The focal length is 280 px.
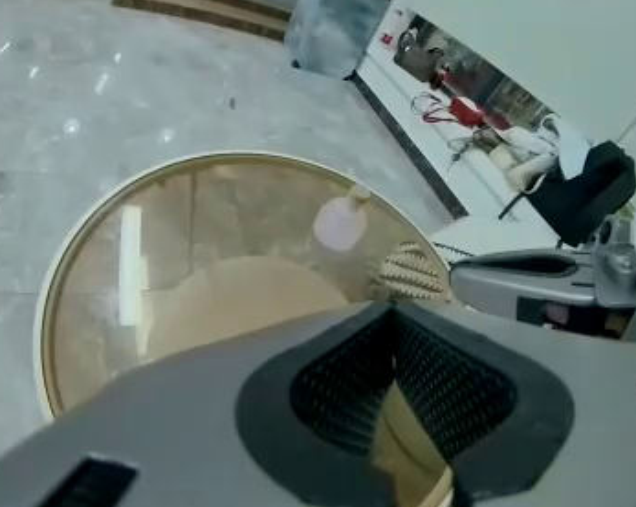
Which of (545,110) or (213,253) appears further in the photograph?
(545,110)

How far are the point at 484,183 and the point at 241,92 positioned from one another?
137.1 centimetres

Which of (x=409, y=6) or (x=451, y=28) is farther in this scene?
(x=409, y=6)

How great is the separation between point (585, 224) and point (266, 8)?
9.313 ft

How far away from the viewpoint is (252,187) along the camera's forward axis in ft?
1.702

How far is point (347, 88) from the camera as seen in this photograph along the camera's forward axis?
1.860 metres

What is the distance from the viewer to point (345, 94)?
5.887 feet

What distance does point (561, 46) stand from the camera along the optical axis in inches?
29.49

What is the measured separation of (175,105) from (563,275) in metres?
1.429

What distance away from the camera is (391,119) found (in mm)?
1659

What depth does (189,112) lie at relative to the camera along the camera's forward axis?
112.0 centimetres

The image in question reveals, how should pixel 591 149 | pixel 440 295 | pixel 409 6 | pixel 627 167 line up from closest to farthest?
pixel 440 295 < pixel 627 167 < pixel 591 149 < pixel 409 6

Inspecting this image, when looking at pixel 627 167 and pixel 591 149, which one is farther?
pixel 591 149

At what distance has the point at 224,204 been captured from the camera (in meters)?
0.518

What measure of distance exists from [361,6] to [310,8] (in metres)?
0.372

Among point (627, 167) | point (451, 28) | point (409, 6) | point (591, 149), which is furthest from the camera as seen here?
point (409, 6)

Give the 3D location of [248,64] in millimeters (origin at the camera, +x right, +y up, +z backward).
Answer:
(-511, 1162, -1525)

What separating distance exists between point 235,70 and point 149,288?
1.494m

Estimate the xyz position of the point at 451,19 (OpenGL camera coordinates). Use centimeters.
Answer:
(80.9, 147.8, -119.4)

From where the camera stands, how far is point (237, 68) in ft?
4.775

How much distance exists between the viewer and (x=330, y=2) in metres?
1.340

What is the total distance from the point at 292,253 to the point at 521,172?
1009mm

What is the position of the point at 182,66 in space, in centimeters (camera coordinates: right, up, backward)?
(-80.5, 94.8, -127.2)
